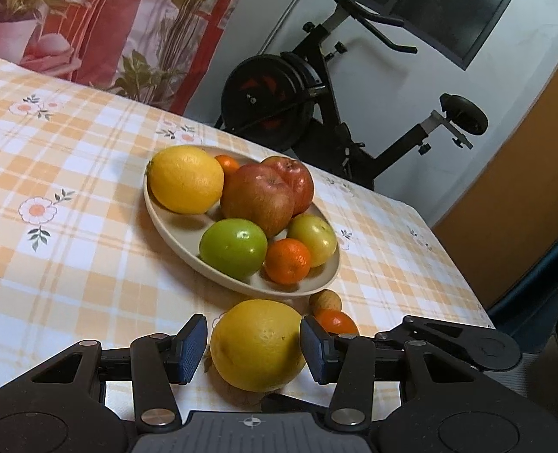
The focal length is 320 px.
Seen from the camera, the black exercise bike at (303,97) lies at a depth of 1247 mm.
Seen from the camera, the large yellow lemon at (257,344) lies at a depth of 144 mm.
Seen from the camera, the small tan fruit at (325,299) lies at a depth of 256 mm.
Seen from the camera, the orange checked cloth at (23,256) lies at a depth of 160 mm.
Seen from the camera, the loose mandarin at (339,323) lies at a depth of 228 mm.
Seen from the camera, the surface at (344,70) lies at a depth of 1427 mm.
